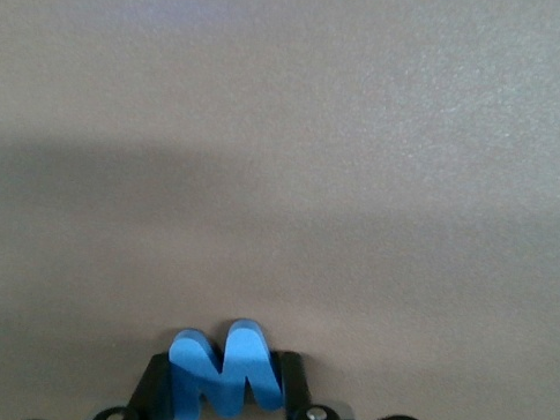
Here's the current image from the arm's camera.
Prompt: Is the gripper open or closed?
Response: Partly open, around the blue piece

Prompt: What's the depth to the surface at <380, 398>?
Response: around 0.162 meters

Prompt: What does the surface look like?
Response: It is a plain greyish surface with a fine speckled texture and soft shadows.

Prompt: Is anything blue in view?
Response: Yes, there is a blue letter-shaped piece at the bottom.

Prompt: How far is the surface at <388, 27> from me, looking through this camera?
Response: around 0.143 meters

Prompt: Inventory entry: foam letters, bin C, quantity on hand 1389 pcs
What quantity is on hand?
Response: 1389 pcs

